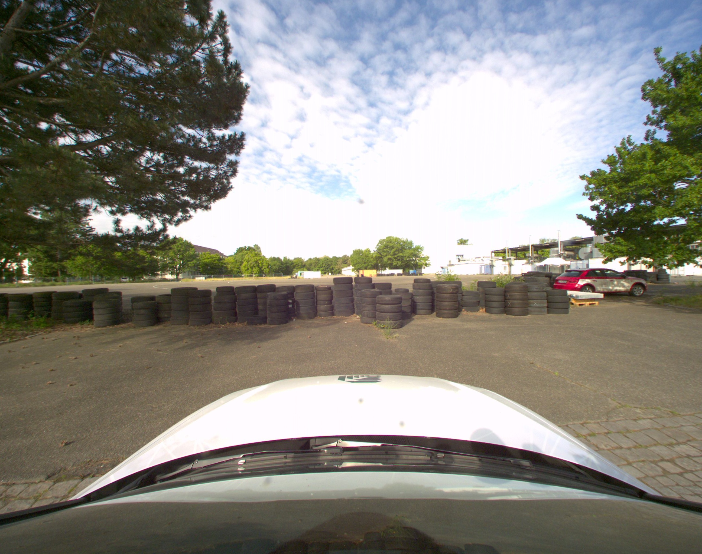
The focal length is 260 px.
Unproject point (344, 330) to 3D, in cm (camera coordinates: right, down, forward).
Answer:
(-28, 138, 668)

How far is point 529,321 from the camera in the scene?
7466mm

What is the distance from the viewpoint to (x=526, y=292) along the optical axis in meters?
8.62

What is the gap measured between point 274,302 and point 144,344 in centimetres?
309

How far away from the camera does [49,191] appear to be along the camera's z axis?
13.5ft

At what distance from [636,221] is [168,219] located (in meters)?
17.2

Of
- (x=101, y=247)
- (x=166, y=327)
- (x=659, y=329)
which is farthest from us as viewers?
(x=101, y=247)

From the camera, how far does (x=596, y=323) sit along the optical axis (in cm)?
696

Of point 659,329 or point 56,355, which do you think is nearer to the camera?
point 56,355

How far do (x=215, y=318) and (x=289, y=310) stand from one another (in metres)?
2.32

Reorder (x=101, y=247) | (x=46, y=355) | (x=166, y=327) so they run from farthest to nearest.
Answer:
1. (x=101, y=247)
2. (x=166, y=327)
3. (x=46, y=355)

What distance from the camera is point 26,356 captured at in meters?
5.20

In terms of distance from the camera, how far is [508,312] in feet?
28.8

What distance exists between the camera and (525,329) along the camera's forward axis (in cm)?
649

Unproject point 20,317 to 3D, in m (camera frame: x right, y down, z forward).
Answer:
(-10.63, 1.32, 8.33)

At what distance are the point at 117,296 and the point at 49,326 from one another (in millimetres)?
1825

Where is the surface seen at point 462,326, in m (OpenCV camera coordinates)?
(2.81, 1.32, 6.89)

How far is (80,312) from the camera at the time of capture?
8854mm

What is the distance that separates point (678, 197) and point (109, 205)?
49.4 ft

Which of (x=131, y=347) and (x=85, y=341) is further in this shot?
(x=85, y=341)

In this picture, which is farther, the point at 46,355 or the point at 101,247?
the point at 101,247

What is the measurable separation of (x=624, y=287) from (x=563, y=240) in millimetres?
51162

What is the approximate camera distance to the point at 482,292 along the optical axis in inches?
385
